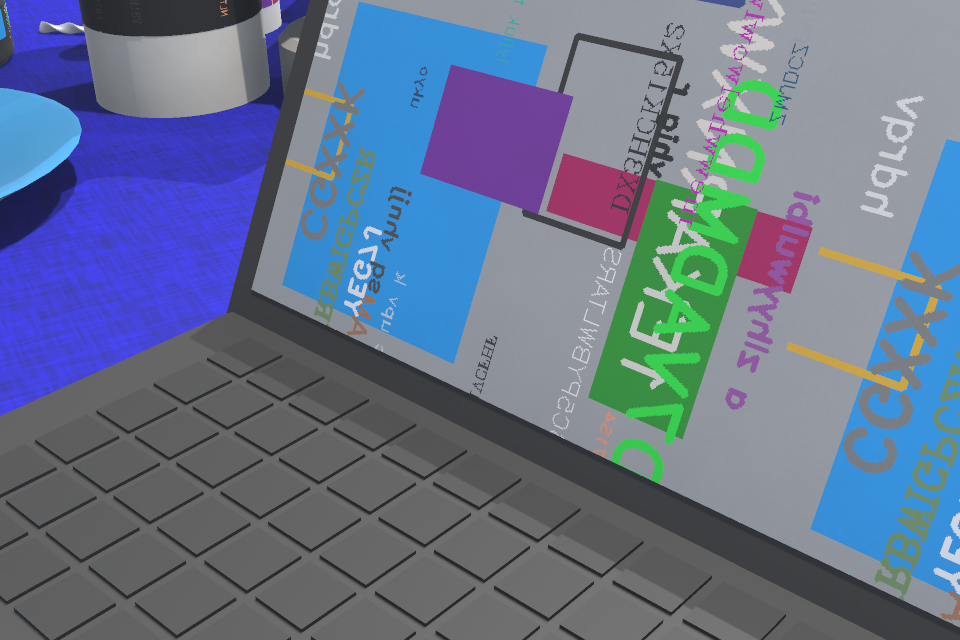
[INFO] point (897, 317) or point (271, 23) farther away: point (271, 23)
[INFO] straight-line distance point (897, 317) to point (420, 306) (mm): 135
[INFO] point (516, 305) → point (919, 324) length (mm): 106
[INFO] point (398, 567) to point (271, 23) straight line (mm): 506
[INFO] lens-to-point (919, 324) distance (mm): 261
